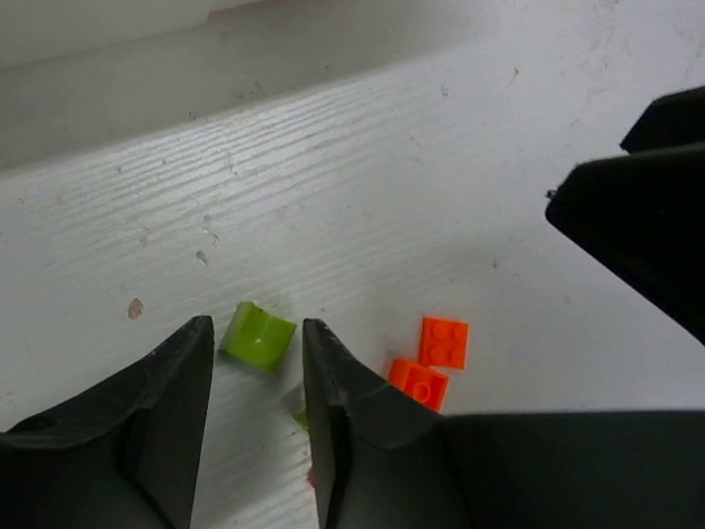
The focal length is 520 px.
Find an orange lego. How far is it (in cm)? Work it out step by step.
Location: (444, 338)
Edges: (441, 366), (446, 320)
Size in pixels = √((446 − 441)² + (366 − 320)²) = 46 px
Actual size ≈ 1.5 cm
Depth = focal length × actual size ÷ size in pixels = 520 × 1.5 ÷ 46 = 17.0 cm
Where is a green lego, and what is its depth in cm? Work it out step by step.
Location: (259, 337)
Edges: (229, 323), (286, 349)
Size in pixels = √((286 − 229)² + (349 − 323)²) = 63 px
Actual size ≈ 1.8 cm
Depth = focal length × actual size ÷ size in pixels = 520 × 1.8 ÷ 63 = 14.9 cm
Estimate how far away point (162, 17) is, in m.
0.147
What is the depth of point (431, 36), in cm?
18.2
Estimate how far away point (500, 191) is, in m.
0.186
